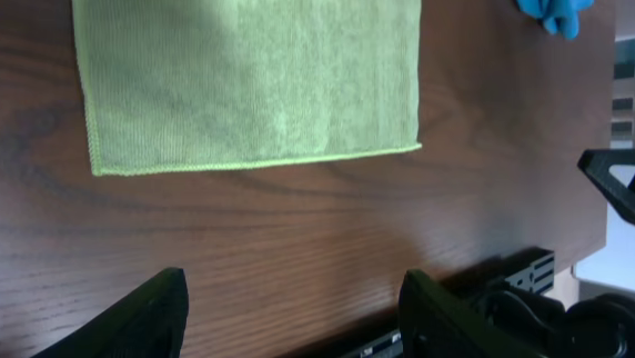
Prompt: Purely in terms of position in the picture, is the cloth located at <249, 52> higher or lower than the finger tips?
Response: Higher

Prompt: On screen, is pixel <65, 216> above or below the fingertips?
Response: Above

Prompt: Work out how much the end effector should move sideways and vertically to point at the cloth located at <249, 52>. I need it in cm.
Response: Left by 2.9 centimetres / up by 2.7 centimetres

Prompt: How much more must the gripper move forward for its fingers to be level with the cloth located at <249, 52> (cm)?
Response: 19.1 centimetres

